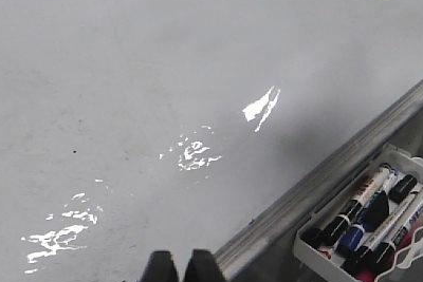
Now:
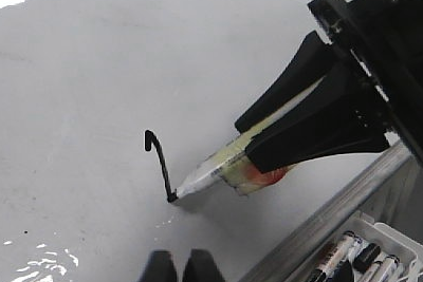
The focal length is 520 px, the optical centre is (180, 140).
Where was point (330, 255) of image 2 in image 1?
[365, 186]
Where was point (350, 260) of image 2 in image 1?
[386, 191]
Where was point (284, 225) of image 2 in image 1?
[321, 150]
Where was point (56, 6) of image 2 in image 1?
out of view
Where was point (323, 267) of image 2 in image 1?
[358, 198]
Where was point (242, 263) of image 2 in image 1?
[281, 183]
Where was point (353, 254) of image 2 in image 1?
[389, 185]
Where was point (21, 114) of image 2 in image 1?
[63, 41]
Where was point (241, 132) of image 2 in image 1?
moved
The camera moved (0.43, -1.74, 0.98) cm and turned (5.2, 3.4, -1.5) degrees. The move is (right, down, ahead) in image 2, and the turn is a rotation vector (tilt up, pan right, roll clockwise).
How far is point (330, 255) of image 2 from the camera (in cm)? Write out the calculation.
In image 1: (365, 186)
Lens distortion: small
Without the rotation = (365, 186) rotated by (-5.2, -3.4, 1.5) degrees = (331, 237)
Shift in y = 237 − 255 = -18 px
Pixels from centre = 237 − 140 = 97 px
Depth = (focal length × move down − pixels from centre × move ahead) ÷ shift = (520 × (-1.74) − 97 × 0.98) ÷ (-18) = (-904.8 − 95.06) ÷ (-18) = -999.86 ÷ (-18) = 55.5 cm
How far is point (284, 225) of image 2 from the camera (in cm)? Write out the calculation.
In image 1: (321, 150)
Lens distortion: small
Without the rotation = (321, 150) rotated by (-5.2, -3.4, 1.5) degrees = (288, 200)
Shift in y = 200 − 225 = -25 px
Pixels from centre = 200 − 140 = 60 px
Depth = (focal length × move down − pixels from centre × move ahead) ÷ shift = (520 × (-1.74) − 60 × 0.98) ÷ (-25) = (-904.8 − 58.8) ÷ (-25) = -963.6 ÷ (-25) = 38.5 cm
